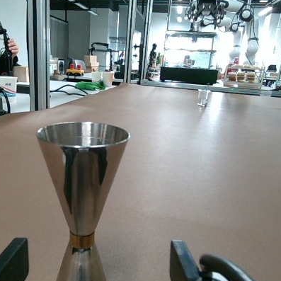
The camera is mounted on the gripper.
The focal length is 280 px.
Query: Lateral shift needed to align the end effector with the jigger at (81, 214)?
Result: 8 millimetres left
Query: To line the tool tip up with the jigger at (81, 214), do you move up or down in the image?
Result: up
